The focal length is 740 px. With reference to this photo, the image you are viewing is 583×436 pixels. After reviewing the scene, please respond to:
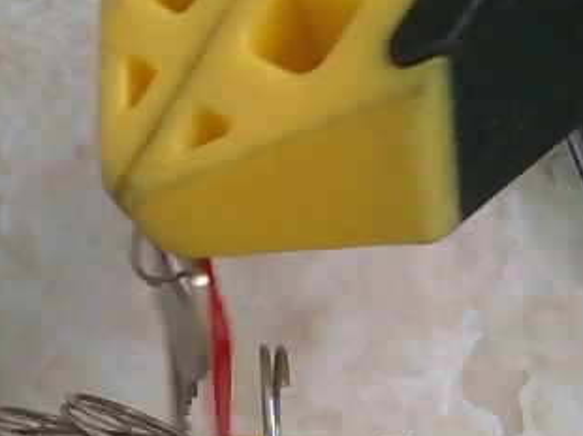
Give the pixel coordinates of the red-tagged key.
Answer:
(219, 346)

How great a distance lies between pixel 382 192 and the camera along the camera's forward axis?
8.4 cm

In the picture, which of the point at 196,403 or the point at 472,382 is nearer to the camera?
the point at 196,403

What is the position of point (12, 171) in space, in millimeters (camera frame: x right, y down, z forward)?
(-126, -21, 329)

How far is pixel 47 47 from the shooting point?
15.82 inches

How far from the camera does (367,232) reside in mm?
92

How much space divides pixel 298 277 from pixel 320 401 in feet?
0.19

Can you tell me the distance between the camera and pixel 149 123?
0.273 feet

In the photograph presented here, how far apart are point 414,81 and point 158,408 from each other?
0.699 ft

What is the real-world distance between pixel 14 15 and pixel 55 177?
0.14 m

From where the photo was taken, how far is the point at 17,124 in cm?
35.2

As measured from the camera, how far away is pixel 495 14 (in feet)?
0.23

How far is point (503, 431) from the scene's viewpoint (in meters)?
0.28

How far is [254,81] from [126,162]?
0.02 m

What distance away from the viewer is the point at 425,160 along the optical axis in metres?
0.08

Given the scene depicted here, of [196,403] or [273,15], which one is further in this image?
[196,403]

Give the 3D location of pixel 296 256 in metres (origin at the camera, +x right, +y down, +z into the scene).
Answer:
(0.002, 0.017, 0.321)

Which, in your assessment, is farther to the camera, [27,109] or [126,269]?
[27,109]
